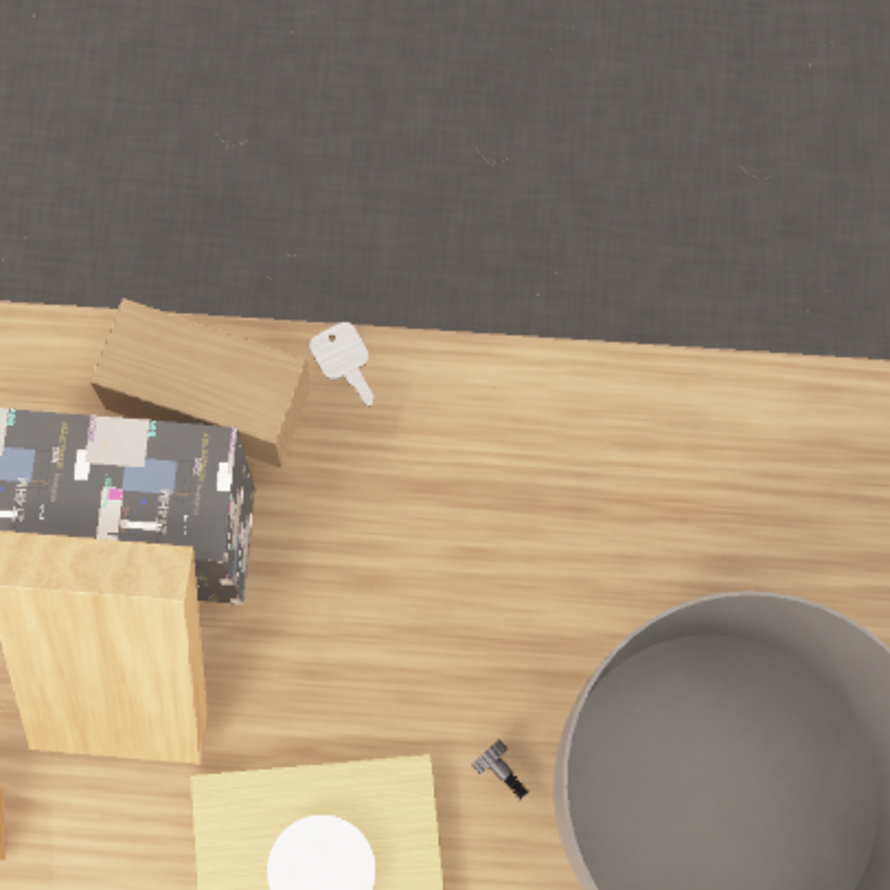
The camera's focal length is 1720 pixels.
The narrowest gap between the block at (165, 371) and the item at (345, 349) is 0.4 inches.
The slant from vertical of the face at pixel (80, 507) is 90°.
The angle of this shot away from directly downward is 14°.
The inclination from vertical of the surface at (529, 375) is 90°.
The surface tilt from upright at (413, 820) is 90°.
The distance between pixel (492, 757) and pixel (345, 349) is 8.9 inches.
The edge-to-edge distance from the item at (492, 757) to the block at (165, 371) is 7.0 inches.
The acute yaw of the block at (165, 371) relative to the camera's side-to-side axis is 18°.
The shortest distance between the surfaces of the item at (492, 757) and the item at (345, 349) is 7.2 inches.
